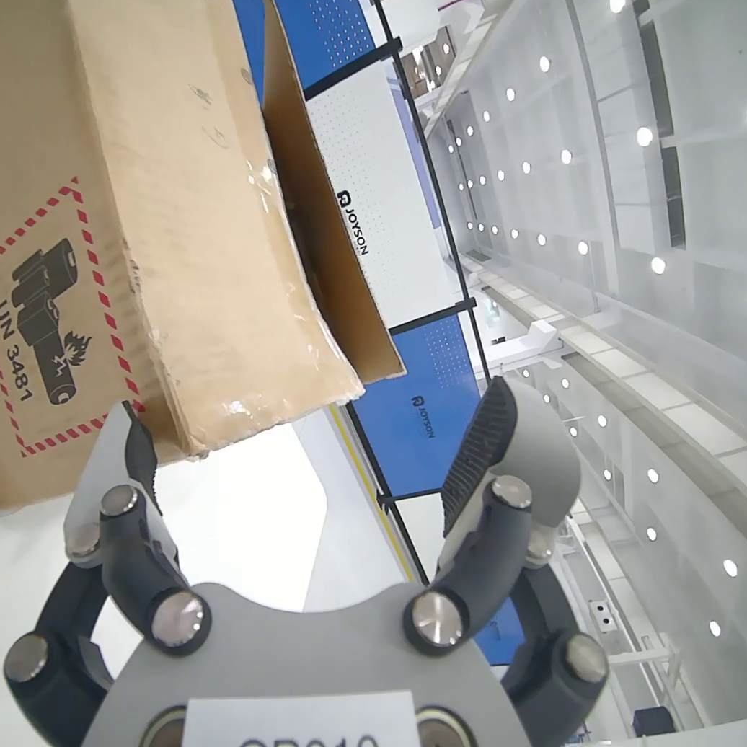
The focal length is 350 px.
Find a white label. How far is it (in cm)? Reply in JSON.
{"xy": [381, 719], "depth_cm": 4.6}
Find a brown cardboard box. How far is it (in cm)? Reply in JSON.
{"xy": [102, 238], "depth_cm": 13.2}
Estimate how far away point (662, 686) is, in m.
3.976
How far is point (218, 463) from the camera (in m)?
0.380
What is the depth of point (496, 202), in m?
6.487
